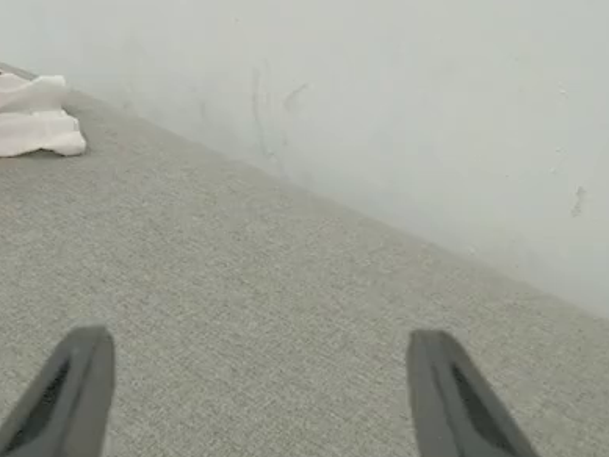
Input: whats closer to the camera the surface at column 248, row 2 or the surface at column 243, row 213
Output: surface at column 243, row 213
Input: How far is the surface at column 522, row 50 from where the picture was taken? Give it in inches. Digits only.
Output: 18.7
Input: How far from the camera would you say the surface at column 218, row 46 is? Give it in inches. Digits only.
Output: 24.4
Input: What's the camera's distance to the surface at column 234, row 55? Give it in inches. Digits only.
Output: 24.1
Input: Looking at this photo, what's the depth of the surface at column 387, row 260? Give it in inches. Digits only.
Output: 15.5
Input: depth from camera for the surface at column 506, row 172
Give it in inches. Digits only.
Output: 20.2
